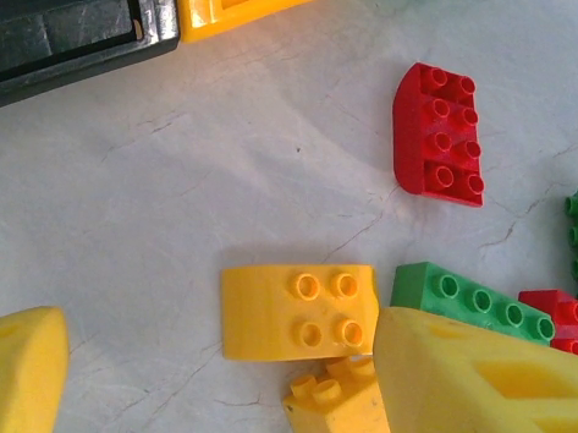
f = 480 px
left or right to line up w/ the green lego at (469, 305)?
right
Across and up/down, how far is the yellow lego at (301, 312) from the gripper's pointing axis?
right 3 cm, down 5 cm
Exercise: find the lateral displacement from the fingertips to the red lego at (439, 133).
right 10 cm
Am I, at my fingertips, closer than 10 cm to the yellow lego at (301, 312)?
yes
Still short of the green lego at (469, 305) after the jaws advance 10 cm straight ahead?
no
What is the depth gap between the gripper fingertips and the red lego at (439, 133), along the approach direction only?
~12 cm
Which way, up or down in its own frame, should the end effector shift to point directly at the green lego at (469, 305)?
down
